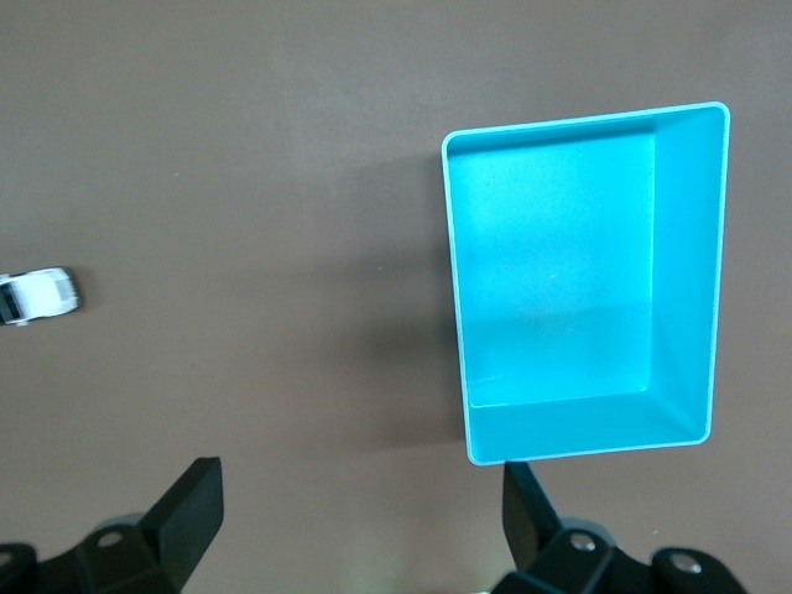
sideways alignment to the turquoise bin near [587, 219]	8.5 inches right
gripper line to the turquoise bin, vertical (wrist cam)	4.1 inches up
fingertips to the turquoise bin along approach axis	14.2 inches
